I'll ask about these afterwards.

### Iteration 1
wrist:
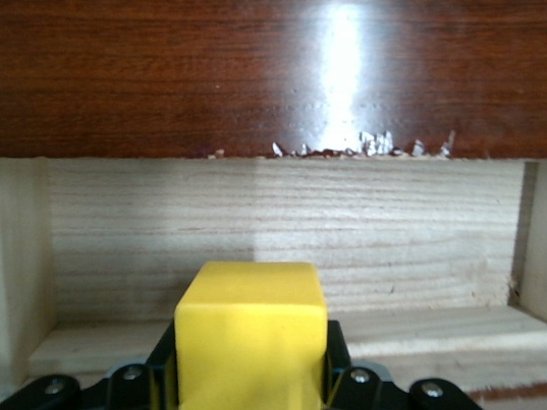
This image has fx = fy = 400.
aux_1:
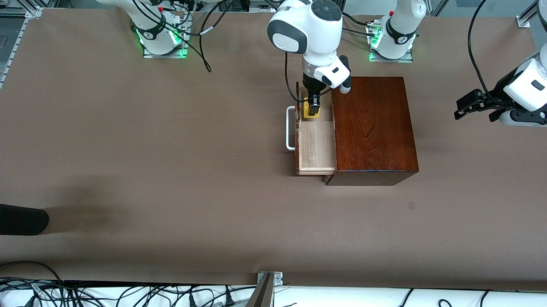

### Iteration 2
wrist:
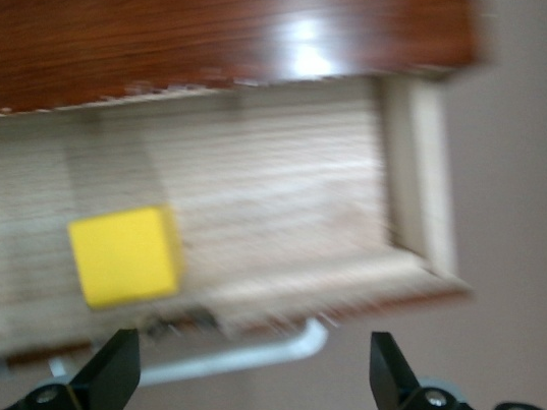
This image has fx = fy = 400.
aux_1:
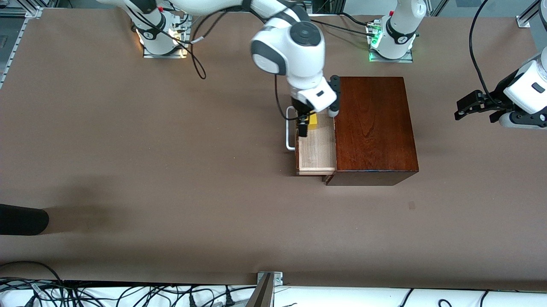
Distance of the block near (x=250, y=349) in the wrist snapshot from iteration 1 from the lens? 12.9 cm
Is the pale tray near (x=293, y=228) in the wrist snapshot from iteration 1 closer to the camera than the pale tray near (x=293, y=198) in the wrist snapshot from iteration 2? yep
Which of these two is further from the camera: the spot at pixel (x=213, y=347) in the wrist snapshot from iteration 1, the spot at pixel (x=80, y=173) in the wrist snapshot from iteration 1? the spot at pixel (x=80, y=173) in the wrist snapshot from iteration 1
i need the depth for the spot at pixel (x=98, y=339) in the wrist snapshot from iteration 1 21.7 cm
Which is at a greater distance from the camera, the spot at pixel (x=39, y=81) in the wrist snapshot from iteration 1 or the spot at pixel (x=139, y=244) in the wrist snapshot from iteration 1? the spot at pixel (x=139, y=244) in the wrist snapshot from iteration 1
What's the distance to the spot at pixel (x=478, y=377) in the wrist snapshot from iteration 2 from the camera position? 41.7 cm
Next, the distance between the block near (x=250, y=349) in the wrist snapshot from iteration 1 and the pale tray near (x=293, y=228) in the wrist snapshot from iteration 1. 11.9 cm
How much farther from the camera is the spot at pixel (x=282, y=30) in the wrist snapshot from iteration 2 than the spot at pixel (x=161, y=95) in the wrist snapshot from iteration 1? 4.7 cm
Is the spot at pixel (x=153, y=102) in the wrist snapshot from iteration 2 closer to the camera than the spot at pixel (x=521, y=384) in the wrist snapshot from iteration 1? nope
